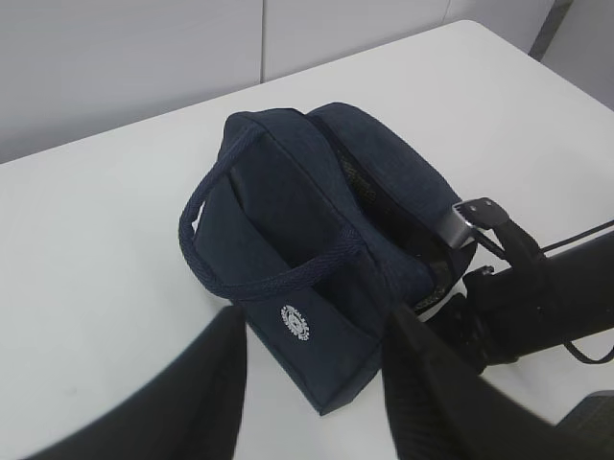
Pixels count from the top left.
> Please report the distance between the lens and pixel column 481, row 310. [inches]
14.7 in
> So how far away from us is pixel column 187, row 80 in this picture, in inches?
24.8 in
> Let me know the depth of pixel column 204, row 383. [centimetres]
8.1 cm
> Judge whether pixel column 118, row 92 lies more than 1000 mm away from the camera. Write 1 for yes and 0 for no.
0
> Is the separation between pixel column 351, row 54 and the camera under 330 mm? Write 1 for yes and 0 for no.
0
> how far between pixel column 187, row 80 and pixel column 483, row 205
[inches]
17.0 in
